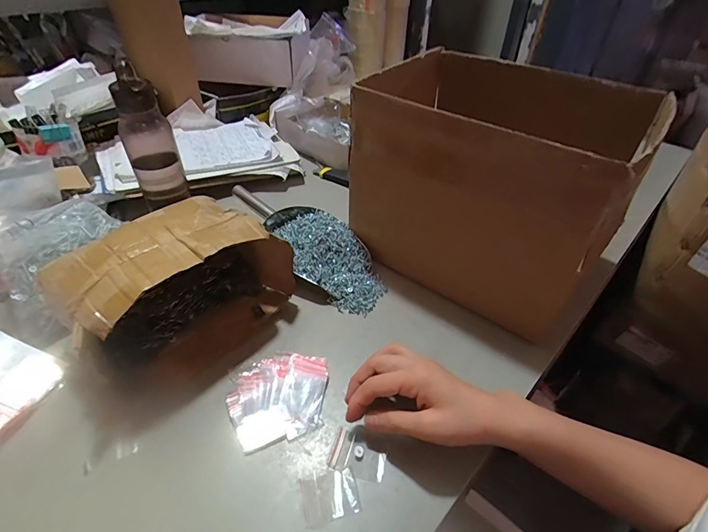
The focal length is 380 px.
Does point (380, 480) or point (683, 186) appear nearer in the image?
point (380, 480)

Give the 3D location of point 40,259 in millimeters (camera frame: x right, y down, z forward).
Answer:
(-368, -7, 451)

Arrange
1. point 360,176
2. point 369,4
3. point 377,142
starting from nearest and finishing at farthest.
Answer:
1. point 377,142
2. point 360,176
3. point 369,4

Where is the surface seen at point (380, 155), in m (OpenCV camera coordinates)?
(0.034, -0.137, 0.478)

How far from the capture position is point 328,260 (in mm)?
557

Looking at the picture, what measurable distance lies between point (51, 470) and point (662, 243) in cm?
90.1

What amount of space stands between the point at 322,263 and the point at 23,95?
627mm

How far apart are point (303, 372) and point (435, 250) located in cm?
24.0

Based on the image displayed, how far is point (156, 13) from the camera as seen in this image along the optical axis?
27.06 inches

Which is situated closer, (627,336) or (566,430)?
(566,430)

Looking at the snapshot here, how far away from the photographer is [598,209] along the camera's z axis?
1.160 ft

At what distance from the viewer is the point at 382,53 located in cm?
123.3

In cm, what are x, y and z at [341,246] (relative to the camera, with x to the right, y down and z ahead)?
(-1.9, -3.0, 57.0)

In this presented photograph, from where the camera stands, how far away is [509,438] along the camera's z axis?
1.097 ft

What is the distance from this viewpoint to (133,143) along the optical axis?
530 mm

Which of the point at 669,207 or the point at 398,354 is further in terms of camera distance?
the point at 669,207

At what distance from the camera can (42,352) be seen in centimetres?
43.7

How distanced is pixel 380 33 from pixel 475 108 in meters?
0.641

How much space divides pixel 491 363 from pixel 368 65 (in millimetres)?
1072

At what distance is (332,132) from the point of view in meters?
0.879

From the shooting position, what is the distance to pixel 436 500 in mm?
349

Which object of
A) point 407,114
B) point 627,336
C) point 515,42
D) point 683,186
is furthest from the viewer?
point 515,42

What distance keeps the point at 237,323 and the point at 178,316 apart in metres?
0.070
